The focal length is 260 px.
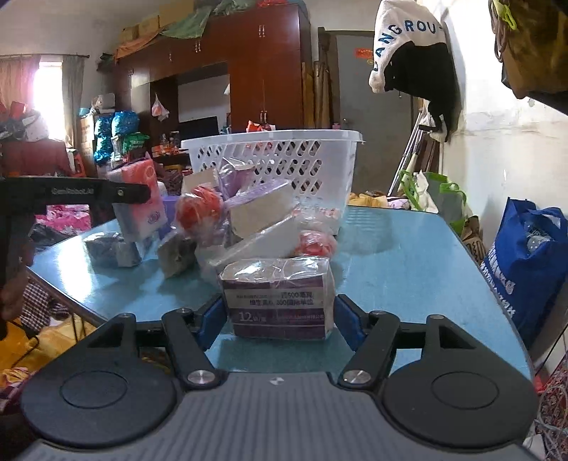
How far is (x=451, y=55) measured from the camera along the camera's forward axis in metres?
0.94

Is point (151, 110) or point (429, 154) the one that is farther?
point (151, 110)

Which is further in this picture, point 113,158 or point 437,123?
point 113,158

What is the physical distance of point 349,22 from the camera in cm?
222.4

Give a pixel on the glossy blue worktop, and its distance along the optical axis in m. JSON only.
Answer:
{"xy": [408, 269], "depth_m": 0.231}

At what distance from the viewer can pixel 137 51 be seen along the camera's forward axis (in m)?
2.54

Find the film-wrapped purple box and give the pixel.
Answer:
(278, 298)

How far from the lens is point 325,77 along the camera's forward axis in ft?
8.19

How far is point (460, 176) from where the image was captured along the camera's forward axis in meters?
1.09

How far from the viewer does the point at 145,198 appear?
19.2 cm

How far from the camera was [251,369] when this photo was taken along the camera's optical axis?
0.446ft

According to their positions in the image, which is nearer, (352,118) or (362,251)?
(362,251)

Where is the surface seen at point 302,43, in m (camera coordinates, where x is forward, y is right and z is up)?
(2.164, 0.218, 1.968)

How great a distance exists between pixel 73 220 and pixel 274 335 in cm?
155.4

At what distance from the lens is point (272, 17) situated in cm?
202.5

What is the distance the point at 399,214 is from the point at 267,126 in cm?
233.9

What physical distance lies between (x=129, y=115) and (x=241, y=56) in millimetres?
1605

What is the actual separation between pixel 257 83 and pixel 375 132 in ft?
4.31

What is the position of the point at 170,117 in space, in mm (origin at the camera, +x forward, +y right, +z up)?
(3100, -1496, 1614)
